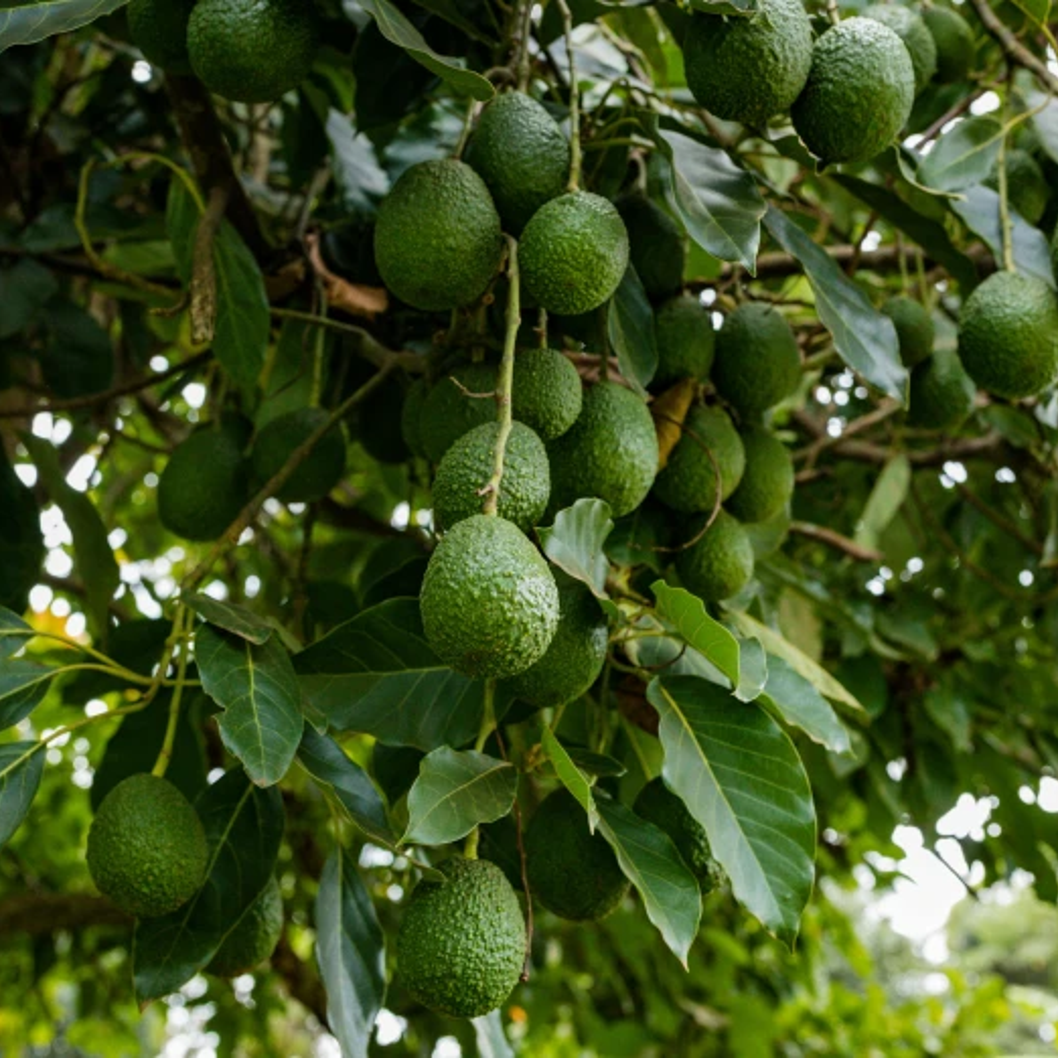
(1) Give me the depth of the leaf at column 742, row 795. I need it in centimeters.
Solution: 108 centimetres
(2) what depth is the avocado at column 487, row 598 at
I need it in centimeters.
Solution: 95 centimetres
(3) What depth does the camera see the spot at pixel column 726, row 773 at, in centimeters?
Solution: 109 centimetres
(4) Is the spot at pixel column 722, row 726 in excess of 83 centimetres from the lens? Return a boolean.
Solution: true
(5) What distance separates the spot at pixel column 712, row 225 from the camera, in centimeters?
Solution: 113 centimetres
(6) what depth is the green avocado at column 463, row 941 at
I need it in centimeters.
Solution: 100 centimetres
